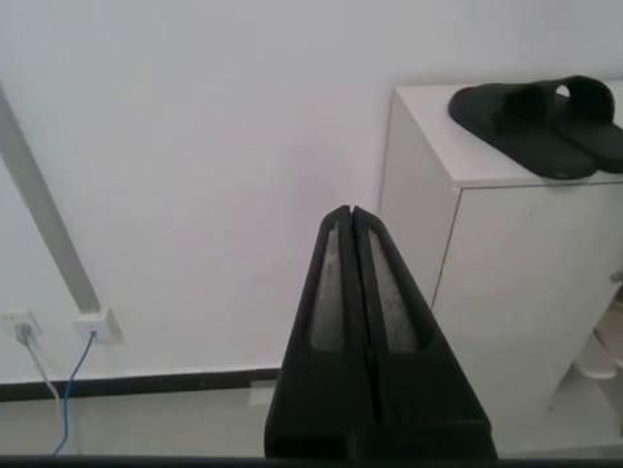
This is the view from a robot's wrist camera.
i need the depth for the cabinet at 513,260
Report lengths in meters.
About 0.384 m from the camera.

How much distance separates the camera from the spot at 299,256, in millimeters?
Somewhere near 680 mm.

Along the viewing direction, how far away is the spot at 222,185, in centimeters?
It's roughly 59.0 cm from the lens.

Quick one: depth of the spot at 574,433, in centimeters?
I'd estimate 71.0 cm.

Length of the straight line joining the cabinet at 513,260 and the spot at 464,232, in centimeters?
~6.8 cm

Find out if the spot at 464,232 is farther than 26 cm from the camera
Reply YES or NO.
YES.

